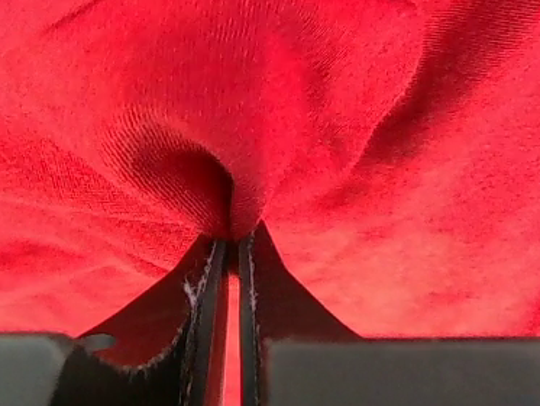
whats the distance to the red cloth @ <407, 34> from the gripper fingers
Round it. The gap from the gripper tips to the red cloth @ <407, 34> is around 6 cm.
